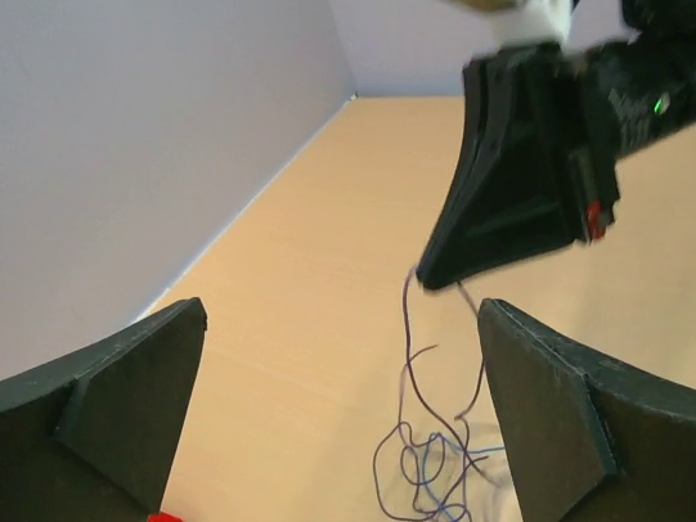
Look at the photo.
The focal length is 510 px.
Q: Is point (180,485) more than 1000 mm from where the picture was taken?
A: No
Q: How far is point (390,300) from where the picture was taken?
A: The depth is 58.1 cm.
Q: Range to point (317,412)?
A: Depth: 50.2 cm.
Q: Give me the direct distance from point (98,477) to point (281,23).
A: approx 85.5 cm
